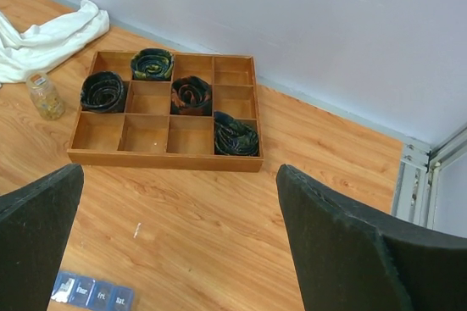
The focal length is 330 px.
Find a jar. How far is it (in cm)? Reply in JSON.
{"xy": [47, 102], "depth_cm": 63.6}
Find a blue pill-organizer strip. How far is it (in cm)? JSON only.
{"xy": [100, 297], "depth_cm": 46.9}
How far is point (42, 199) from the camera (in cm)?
11.2
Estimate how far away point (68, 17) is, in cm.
82.2
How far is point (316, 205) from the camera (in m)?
0.10
